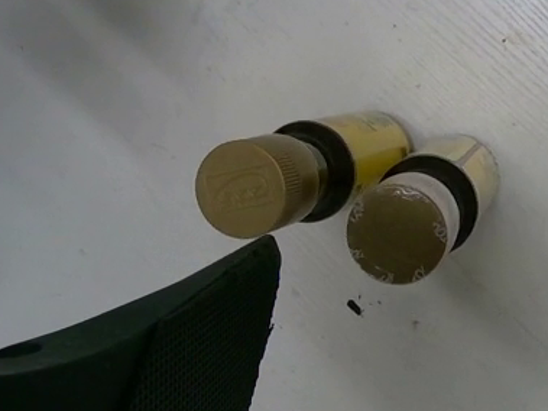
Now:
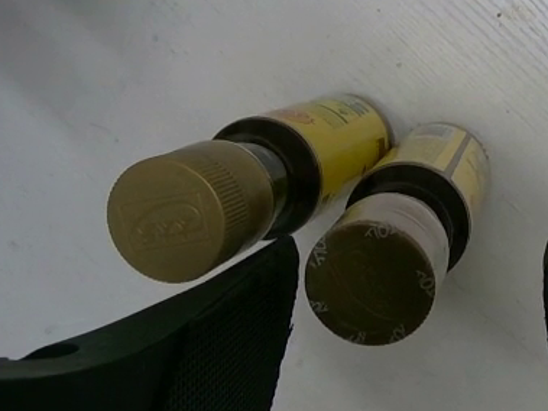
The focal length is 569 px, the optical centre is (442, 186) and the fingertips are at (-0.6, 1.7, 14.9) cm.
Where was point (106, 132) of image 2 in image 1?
[164, 150]
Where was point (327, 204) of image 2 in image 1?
[359, 193]
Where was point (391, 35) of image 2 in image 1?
[411, 60]
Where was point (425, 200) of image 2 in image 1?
[442, 181]
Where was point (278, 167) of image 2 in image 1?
[321, 159]
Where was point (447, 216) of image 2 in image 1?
[459, 199]
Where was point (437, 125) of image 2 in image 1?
[451, 135]
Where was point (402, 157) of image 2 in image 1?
[422, 152]
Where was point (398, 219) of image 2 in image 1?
[419, 185]
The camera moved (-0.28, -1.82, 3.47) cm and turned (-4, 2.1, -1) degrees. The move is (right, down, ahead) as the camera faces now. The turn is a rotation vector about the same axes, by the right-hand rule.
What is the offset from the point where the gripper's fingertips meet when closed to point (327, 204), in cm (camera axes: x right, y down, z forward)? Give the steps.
In image 1: (359, 193)
Lens distortion: small
Corrected for the turn = (359, 193) rotated by (4, -2.1, 1) degrees = (338, 152)
Parallax in y = 152 - 204 = -52 px
Pixels from centre = 152 - 186 = -34 px
Depth = (focal length * move down - pixels from centre * move ahead) / parallax = (569 * (-1.82) - (-34) * 3.47) / (-52) = (-1035.58 - (-117.98)) / (-52) = -917.6 / (-52) = 17.6 cm
Right of the camera = (x - centre x) * depth / focal length = (327 - 442) * 17.6 / 569 = -3.6 cm
Down from the camera = (y - centre y) * depth / focal length = (204 - 186) * 17.6 / 569 = 0.6 cm
Offset = (right, down, depth) - fingertips = (-3.6, 0.6, 17.6) - (-0.6, 1.7, 14.9) = (-3.0, -1.1, 2.7) cm
Between the fingers? no
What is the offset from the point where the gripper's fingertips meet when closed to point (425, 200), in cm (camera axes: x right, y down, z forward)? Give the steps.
In image 1: (442, 181)
Lens distortion: small
Corrected for the turn = (442, 181) rotated by (4, -2.1, 1) degrees = (422, 141)
Parallax in y = 141 - 200 = -59 px
Pixels from centre = 141 - 186 = -45 px
Depth = (focal length * move down - pixels from centre * move ahead) / parallax = (569 * (-1.82) - (-45) * 3.47) / (-59) = (-1035.58 - (-156.15)) / (-59) = -879.43 / (-59) = 14.9 cm
Right of the camera = (x - centre x) * depth / focal length = (425 - 442) * 14.9 / 569 = -0.4 cm
Down from the camera = (y - centre y) * depth / focal length = (200 - 186) * 14.9 / 569 = 0.4 cm
Offset = (right, down, depth) - fingertips = (-0.4, 0.4, 14.9) - (-0.6, 1.7, 14.9) = (0.2, -1.3, 0.0) cm
Between the fingers? maybe
